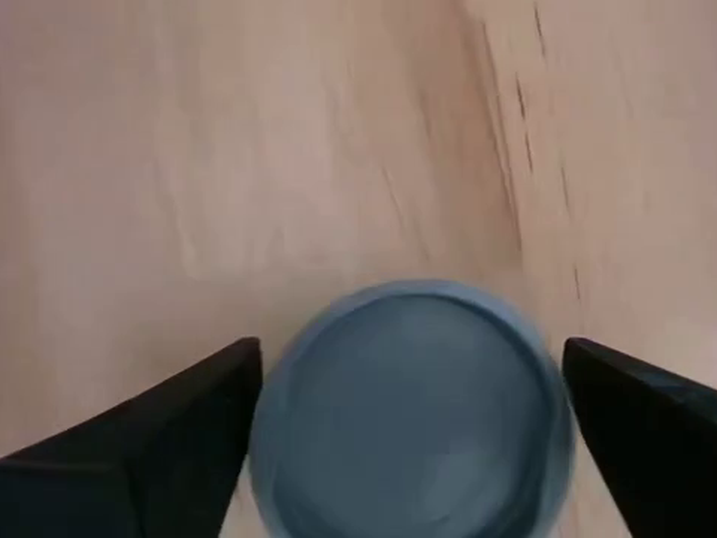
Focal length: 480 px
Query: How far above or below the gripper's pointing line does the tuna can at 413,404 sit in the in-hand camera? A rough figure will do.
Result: 7 millimetres down
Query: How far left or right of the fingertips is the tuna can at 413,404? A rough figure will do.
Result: 2 millimetres left
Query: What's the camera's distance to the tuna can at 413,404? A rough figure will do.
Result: approximately 103 millimetres
